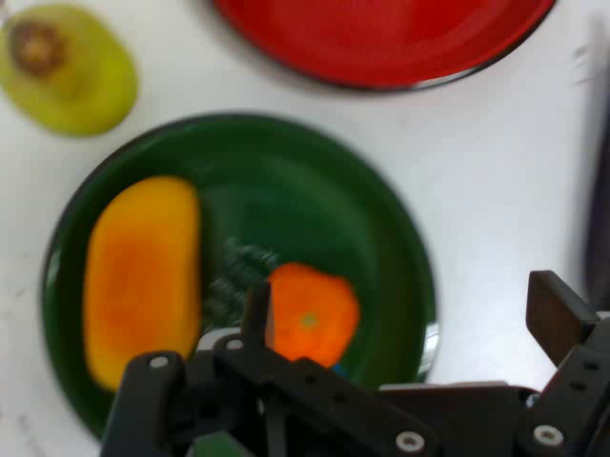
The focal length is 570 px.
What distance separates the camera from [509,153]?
37.0 centimetres

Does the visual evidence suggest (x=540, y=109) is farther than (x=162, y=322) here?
Yes

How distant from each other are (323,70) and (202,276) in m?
0.146

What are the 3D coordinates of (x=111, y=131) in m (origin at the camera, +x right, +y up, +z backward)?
(-0.124, 0.062, -0.371)

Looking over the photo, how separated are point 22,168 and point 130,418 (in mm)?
311

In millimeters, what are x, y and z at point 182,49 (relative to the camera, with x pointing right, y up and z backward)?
(-80, 116, -378)

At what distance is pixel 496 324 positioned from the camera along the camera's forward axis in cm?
36.0

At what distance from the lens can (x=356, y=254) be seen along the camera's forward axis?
0.350 meters

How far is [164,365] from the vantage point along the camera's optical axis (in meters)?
0.126

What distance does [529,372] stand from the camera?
358 millimetres

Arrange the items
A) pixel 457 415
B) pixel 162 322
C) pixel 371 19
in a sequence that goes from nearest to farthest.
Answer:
1. pixel 457 415
2. pixel 162 322
3. pixel 371 19

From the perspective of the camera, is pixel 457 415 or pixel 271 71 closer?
pixel 457 415

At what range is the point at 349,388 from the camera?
0.109m

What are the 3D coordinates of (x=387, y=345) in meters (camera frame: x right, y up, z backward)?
(0.049, -0.070, -0.345)

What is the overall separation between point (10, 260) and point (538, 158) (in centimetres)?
34.0

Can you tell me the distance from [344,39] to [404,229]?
0.431 feet

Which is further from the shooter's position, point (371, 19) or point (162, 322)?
point (371, 19)

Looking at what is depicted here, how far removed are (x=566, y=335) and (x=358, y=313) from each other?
0.200 meters

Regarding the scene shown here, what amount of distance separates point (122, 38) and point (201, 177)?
111 millimetres

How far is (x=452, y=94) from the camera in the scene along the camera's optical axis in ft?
1.227

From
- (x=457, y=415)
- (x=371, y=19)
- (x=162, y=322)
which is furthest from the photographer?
(x=371, y=19)

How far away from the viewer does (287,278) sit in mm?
321

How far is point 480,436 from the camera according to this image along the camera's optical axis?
10.2cm
